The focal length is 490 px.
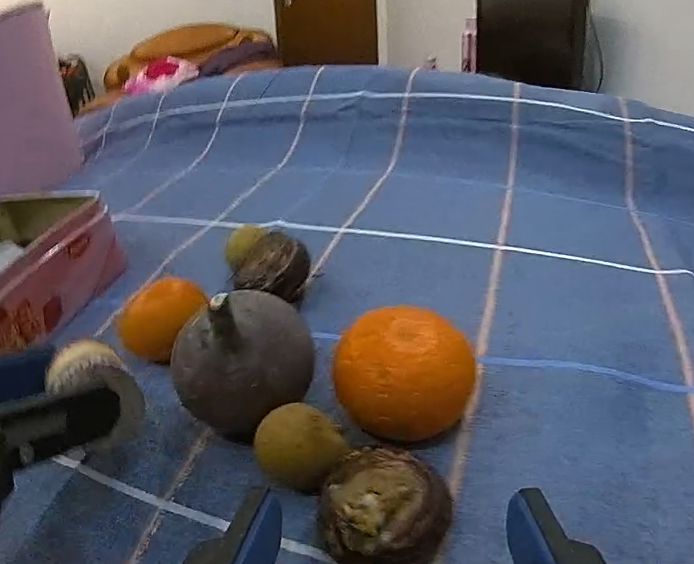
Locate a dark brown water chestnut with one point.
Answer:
(386,512)

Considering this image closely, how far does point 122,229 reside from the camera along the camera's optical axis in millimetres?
323

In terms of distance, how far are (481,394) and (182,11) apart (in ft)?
14.398

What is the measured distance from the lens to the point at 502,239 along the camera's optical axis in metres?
0.264

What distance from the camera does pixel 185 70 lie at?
3149 millimetres

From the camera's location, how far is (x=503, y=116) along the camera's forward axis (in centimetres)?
35.4

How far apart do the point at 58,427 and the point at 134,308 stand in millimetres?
85

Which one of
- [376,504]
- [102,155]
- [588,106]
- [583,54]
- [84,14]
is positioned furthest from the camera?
[84,14]

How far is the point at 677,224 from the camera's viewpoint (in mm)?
280

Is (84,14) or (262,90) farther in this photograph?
(84,14)

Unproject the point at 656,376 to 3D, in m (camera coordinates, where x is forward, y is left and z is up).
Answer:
(0.164, -0.122, -0.033)

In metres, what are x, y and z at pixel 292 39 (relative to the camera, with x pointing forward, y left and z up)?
(3.921, 0.500, 2.134)

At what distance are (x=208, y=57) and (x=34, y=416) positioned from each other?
374.7 cm

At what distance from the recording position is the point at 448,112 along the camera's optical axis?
37.0cm

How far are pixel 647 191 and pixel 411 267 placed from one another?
206 millimetres

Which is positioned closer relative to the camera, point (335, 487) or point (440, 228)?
point (335, 487)

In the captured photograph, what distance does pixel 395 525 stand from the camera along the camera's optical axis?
0.361ft

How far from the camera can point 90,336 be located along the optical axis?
8.69 inches
